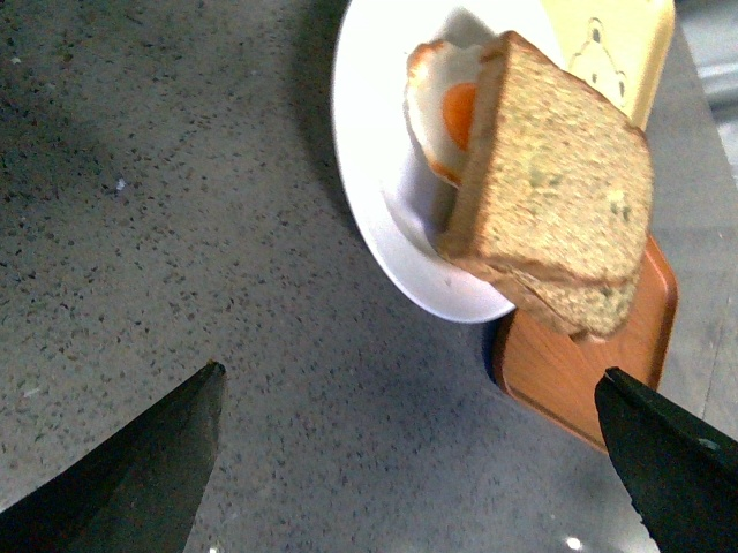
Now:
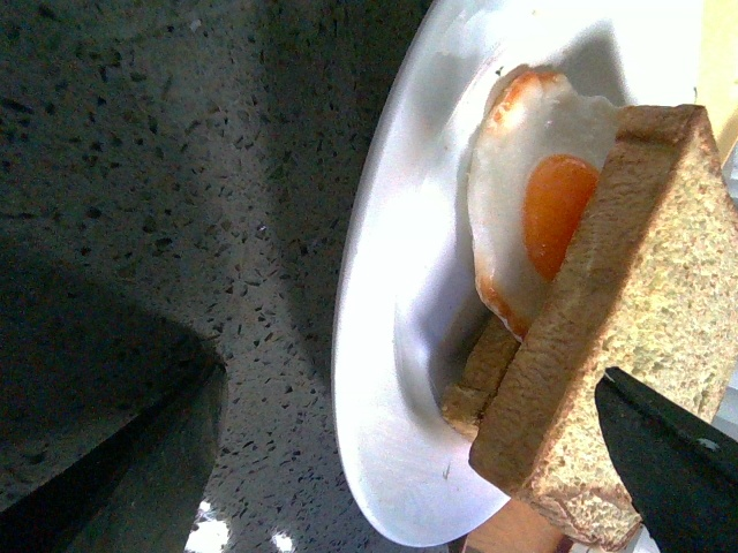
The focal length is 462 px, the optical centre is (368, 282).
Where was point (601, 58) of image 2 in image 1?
[468, 25]
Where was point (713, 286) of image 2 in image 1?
[585, 130]
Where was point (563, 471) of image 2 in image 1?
[500, 244]
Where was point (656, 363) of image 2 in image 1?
[552, 180]
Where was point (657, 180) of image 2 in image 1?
[499, 74]
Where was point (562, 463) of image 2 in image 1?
[497, 239]
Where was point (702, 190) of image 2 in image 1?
[538, 73]
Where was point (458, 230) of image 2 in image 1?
[414, 145]
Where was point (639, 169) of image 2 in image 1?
[491, 73]
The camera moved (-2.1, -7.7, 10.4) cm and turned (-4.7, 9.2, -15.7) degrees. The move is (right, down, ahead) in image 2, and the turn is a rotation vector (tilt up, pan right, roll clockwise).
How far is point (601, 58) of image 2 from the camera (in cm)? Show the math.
Same point in image 1: (468, 25)
Lens distortion: small
With the camera's turn undone = (468, 25) rotated by (4.7, -9.2, 15.7) degrees = (467, 11)
Disparity in x = 467 - 601 = -134 px
Pixels from centre = 467 - 368 = 99 px
Depth = (focal length · move right - pixels from centre · move ahead) / disparity = (462 · (-2.1) - 99 · 10.4) / (-134) = (-970.2 - 1029.6) / (-134) = -1999.8 / (-134) = 14.9 cm
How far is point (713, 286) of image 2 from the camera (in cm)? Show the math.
Same point in image 1: (585, 130)
Lens distortion: small
With the camera's turn undone = (585, 130) rotated by (4.7, -9.2, 15.7) degrees = (541, 152)
Disparity in x = 541 - 713 = -172 px
Pixels from centre = 541 - 368 = 173 px
Depth = (focal length · move right - pixels from centre · move ahead) / disparity = (462 · (-2.1) - 173 · 10.4) / (-172) = (-970.2 - 1799.2) / (-172) = -2769.4 / (-172) = 16.1 cm
